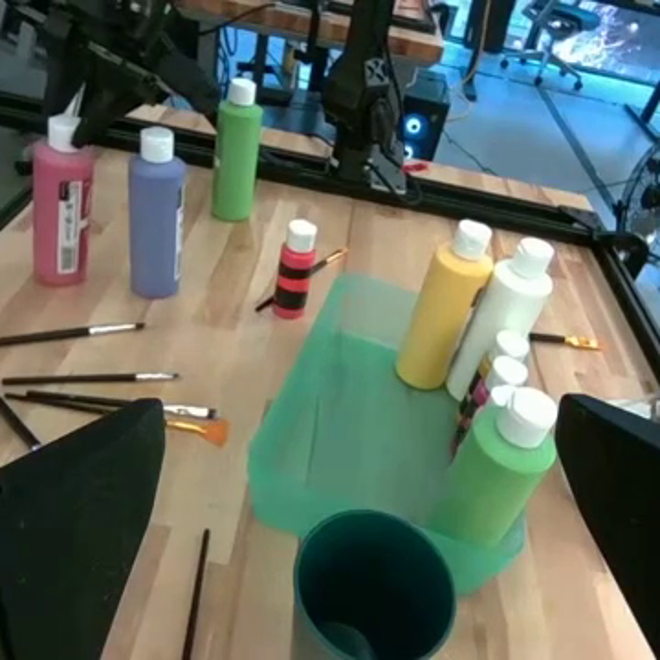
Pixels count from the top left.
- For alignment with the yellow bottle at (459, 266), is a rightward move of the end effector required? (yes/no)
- Yes
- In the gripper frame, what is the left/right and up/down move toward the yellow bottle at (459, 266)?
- 10.0 cm to the right, 6.8 cm down
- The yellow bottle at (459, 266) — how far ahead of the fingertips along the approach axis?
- 36.5 cm
